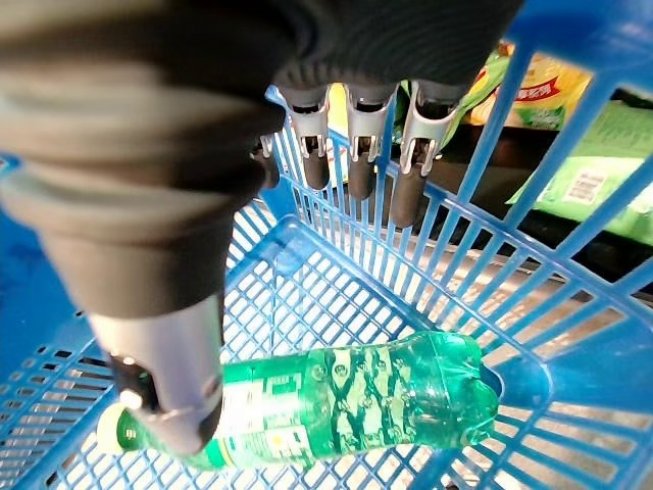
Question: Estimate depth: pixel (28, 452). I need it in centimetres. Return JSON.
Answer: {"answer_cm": 25.8}

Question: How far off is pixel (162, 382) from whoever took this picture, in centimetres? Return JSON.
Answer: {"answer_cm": 7.3}

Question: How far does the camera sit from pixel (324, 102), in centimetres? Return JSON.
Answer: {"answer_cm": 14.0}

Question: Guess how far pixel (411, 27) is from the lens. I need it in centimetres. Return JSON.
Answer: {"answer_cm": 6.1}

